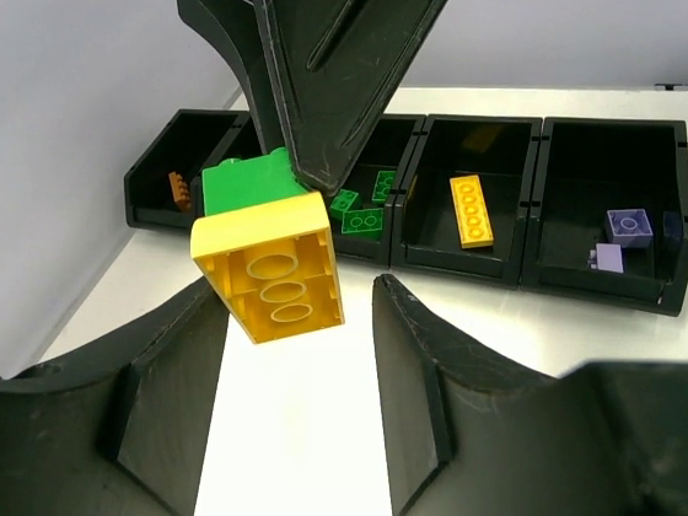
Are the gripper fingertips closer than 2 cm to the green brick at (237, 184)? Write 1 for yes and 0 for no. 0
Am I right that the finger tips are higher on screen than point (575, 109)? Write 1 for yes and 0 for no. 0
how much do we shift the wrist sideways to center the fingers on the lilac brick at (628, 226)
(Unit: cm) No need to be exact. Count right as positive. 29
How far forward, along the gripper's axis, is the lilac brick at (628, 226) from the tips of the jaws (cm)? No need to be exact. 20
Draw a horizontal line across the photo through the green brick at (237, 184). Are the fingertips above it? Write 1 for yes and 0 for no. 0
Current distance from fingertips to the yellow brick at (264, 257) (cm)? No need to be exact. 3
